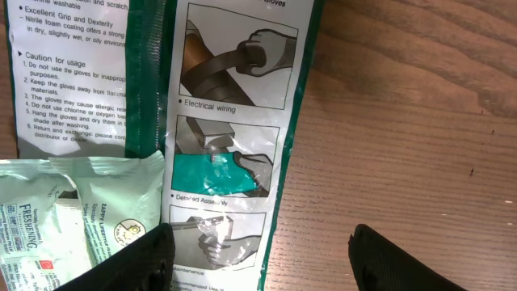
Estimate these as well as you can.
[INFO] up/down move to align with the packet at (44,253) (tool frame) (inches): down by 0.8
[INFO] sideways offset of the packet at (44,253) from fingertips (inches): left by 3.7
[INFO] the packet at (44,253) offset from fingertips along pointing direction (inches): 0.4
